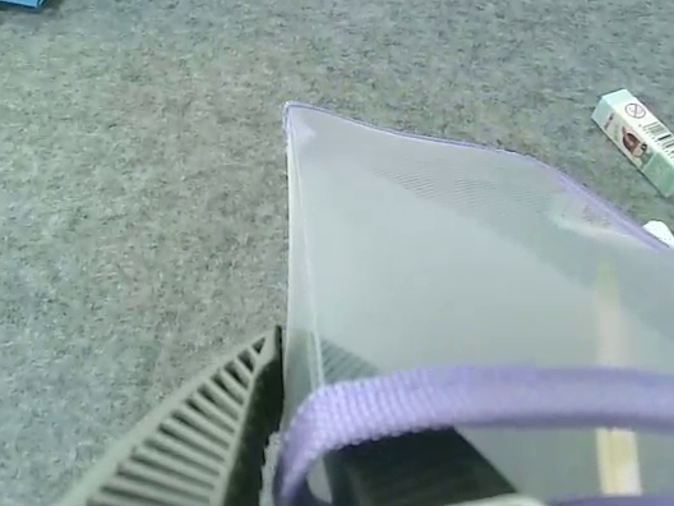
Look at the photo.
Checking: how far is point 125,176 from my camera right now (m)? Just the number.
0.279
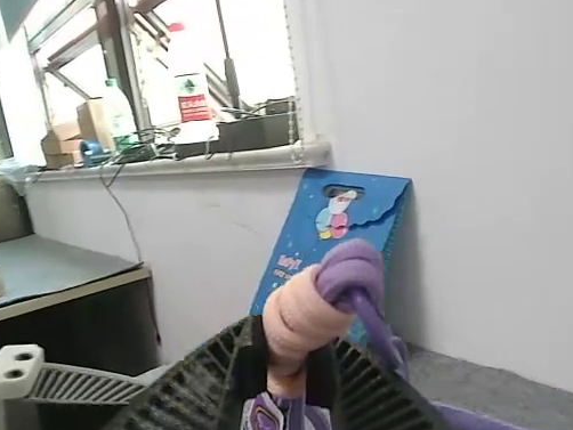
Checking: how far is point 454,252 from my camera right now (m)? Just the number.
0.582
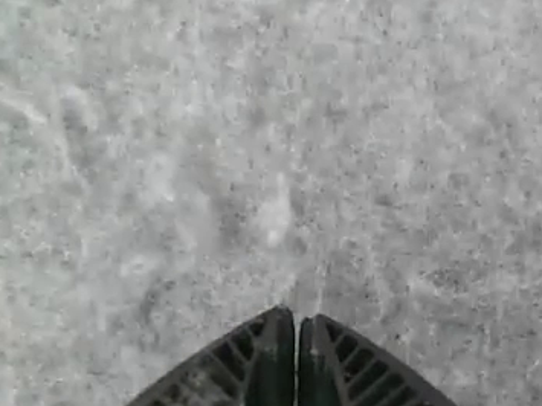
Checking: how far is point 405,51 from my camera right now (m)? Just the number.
0.150
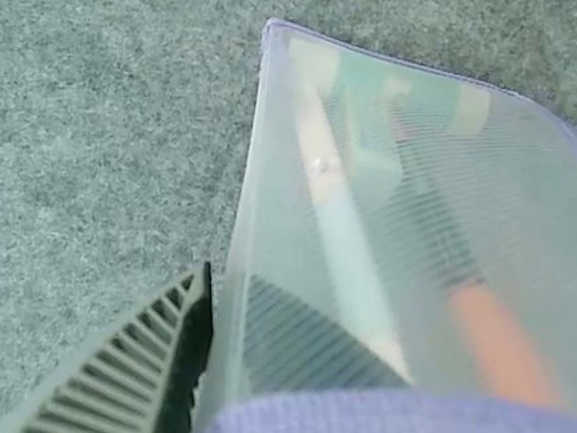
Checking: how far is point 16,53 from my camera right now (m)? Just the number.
0.239
